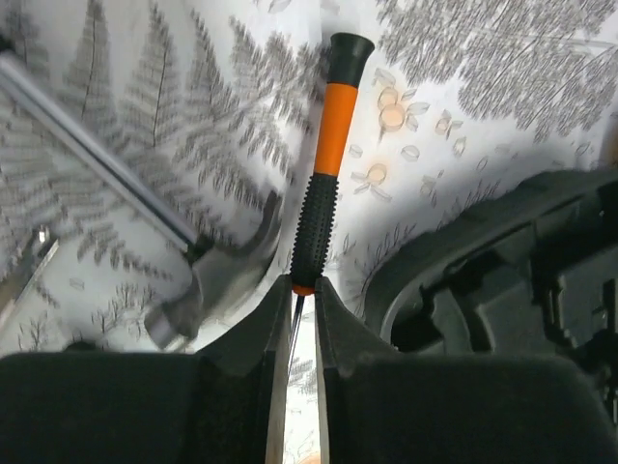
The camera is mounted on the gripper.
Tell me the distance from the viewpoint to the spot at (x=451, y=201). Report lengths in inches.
6.9 inches
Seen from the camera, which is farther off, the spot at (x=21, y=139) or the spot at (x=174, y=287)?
the spot at (x=174, y=287)
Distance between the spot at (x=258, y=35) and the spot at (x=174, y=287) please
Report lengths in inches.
4.0 inches
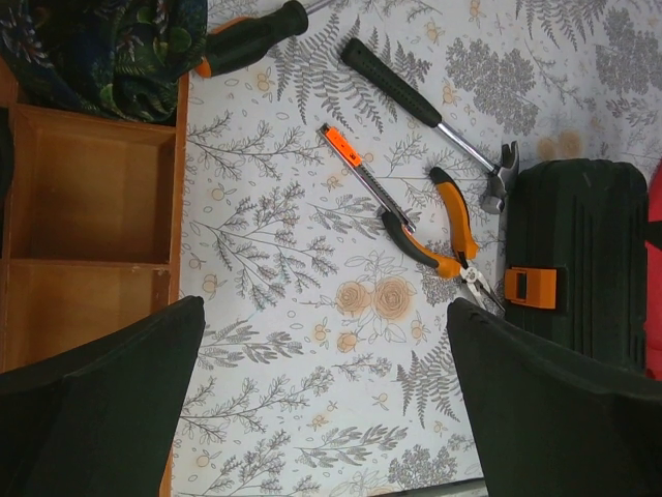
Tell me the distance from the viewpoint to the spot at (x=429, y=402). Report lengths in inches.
15.2 inches
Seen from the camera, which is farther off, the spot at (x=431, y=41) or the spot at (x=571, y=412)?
the spot at (x=431, y=41)
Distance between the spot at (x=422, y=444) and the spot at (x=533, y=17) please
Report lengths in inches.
18.1 inches
